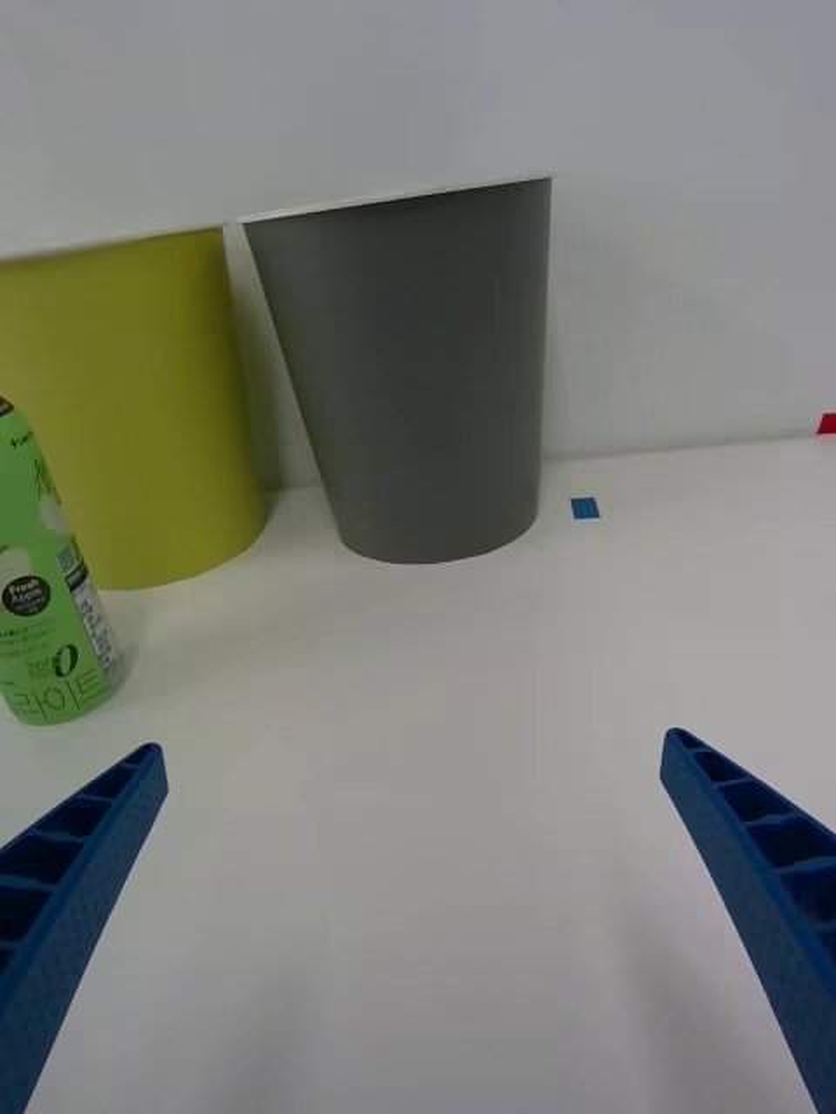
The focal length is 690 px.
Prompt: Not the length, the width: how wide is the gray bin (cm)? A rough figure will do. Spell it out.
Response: seventeen centimetres

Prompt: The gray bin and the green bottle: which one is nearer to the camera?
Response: the green bottle

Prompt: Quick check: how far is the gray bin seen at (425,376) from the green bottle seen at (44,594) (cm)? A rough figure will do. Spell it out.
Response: twenty-four centimetres

